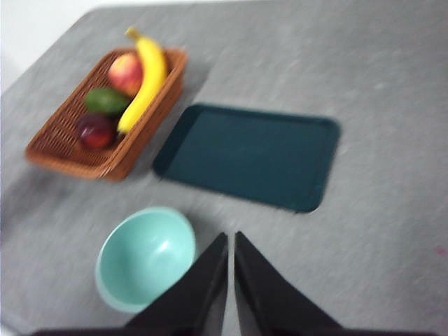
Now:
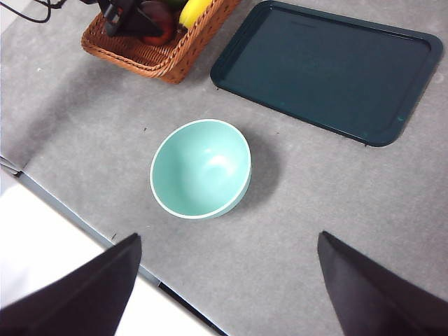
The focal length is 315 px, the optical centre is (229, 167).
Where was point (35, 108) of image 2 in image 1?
out of view
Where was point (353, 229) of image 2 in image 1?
hidden
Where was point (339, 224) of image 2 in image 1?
hidden
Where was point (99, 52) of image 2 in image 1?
[42, 162]
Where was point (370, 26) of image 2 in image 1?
[282, 115]
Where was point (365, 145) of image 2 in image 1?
[296, 213]
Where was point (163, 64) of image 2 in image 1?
[105, 164]
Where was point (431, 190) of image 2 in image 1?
[356, 244]
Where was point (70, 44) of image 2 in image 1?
[14, 157]
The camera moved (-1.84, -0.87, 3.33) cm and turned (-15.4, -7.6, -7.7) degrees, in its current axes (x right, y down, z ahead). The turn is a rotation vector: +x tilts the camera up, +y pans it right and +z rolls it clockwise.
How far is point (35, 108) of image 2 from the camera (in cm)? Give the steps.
In image 1: out of view, so can't triangulate
Depth ≈ 55.6 cm
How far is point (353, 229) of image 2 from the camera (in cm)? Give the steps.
In image 1: hidden, so can't triangulate
Depth ≈ 32.9 cm
